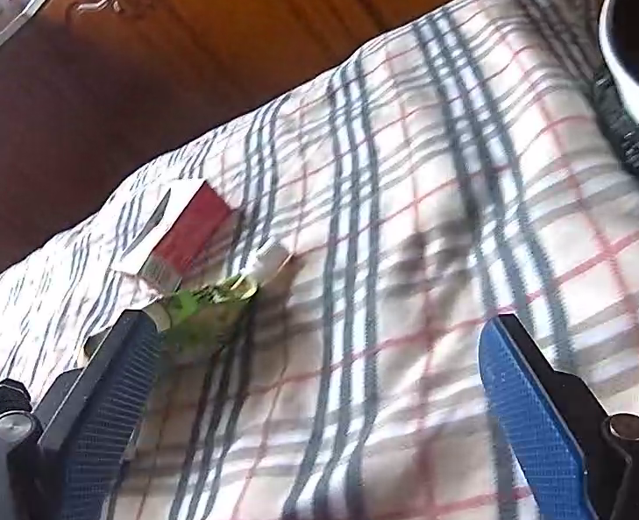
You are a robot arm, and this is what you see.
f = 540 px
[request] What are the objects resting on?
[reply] They are resting on a cream plaid cloth with dark and red stripes.
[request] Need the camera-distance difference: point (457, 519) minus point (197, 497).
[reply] -7.2 centimetres
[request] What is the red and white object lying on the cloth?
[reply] A small box
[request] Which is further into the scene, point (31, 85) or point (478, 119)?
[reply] Point (31, 85)
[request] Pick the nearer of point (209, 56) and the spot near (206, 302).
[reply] The spot near (206, 302)
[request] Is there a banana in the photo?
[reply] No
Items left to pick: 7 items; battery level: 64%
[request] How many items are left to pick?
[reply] 7 items
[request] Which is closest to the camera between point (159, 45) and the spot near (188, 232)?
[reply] The spot near (188, 232)
